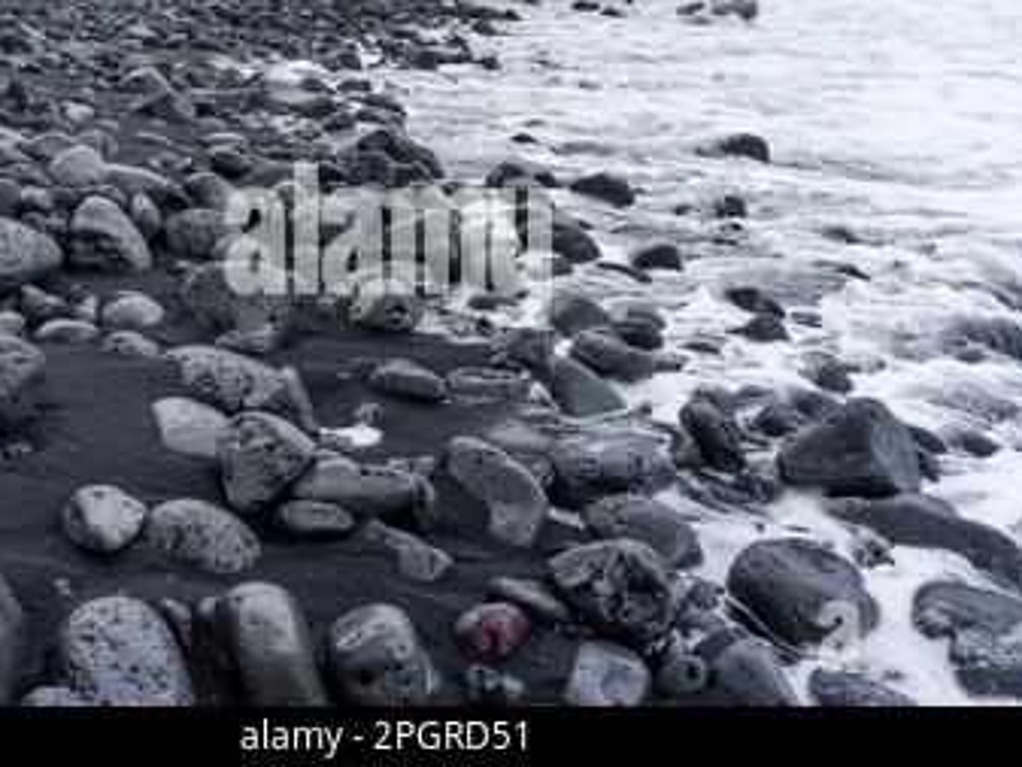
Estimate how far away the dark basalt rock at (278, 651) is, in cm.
197.6
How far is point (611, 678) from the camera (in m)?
2.092
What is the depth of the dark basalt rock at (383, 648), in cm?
199.8
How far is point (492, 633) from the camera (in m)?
2.166
